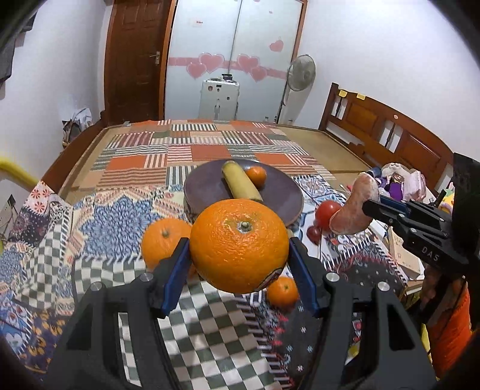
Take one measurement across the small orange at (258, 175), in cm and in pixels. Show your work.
Actual size ≈ 3.7 cm
Endpoints: (251, 166), (264, 183)
Size in pixels = √((264 - 251)² + (183 - 166)²) = 21 px
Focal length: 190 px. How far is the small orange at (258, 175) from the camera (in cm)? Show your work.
Depth = focal length · actual size / size in pixels = 190 · 3.7 / 21 = 33.5 cm
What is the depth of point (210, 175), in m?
0.329
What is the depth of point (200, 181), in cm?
30.8
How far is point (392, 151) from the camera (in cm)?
99.1
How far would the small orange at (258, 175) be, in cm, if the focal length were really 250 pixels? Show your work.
Depth = focal length · actual size / size in pixels = 250 · 3.7 / 21 = 44.0 cm
